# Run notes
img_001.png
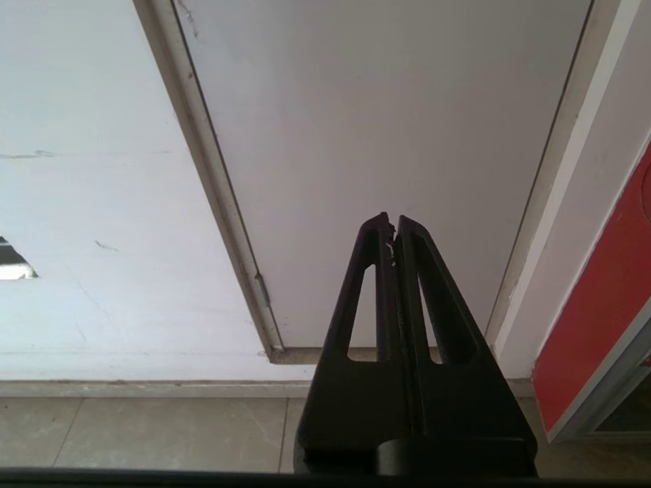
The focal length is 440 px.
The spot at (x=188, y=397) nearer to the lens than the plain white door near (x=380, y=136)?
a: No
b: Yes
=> a
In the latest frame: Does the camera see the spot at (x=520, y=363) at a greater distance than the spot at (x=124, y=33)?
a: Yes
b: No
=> a
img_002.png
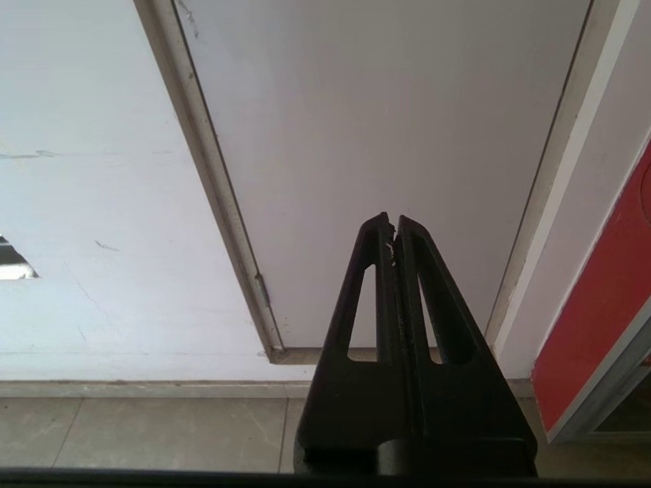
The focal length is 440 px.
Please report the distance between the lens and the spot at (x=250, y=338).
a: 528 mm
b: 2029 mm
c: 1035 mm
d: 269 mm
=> c
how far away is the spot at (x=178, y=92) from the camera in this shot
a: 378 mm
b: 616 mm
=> b
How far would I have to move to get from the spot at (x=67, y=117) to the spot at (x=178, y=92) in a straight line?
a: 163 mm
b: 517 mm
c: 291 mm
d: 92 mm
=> a
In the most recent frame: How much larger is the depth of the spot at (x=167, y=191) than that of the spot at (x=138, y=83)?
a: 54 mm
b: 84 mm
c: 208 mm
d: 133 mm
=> d
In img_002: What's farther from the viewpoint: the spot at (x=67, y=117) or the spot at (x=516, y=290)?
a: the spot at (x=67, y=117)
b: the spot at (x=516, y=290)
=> b
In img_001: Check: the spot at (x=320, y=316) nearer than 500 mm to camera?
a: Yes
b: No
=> b
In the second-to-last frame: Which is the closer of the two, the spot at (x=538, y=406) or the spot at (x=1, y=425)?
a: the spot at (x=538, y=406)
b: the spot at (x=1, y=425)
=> a
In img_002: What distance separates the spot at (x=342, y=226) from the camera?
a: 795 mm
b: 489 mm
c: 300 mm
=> a
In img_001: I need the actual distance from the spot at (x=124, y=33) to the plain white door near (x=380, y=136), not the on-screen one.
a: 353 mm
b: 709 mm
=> a
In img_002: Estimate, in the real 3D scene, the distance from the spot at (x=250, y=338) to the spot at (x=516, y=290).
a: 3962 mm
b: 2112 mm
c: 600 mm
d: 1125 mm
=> c
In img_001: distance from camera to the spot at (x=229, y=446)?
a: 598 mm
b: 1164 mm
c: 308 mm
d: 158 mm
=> b
